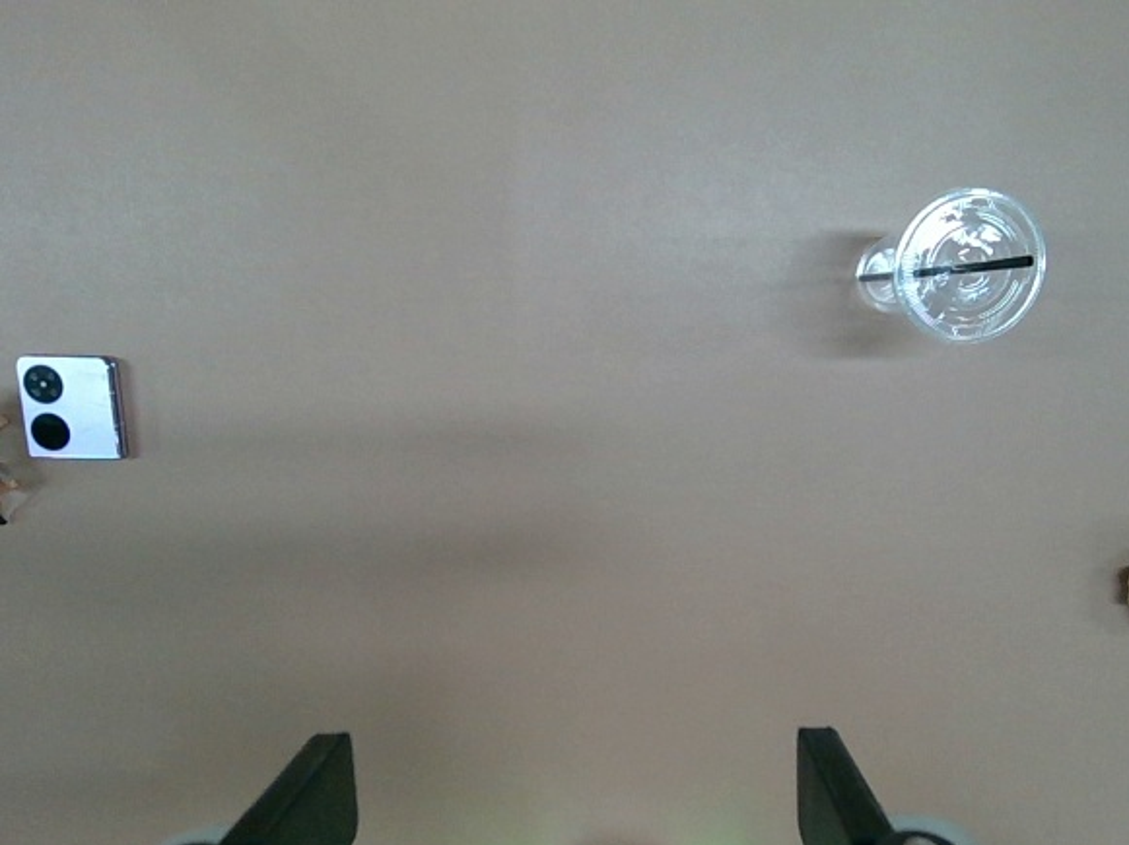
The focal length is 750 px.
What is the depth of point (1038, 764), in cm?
71.4
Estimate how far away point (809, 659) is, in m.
0.69
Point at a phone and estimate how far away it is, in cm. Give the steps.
Location: (70, 393)
Edge pixels: (72, 356), (72, 457)
Apparent size = 457 − 356 = 101 px
Actual size ≈ 8.5 cm
Distance = focal length × actual size ÷ apparent size = 750 × 8.5 ÷ 101 = 63.1 cm
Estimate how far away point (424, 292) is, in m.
0.62
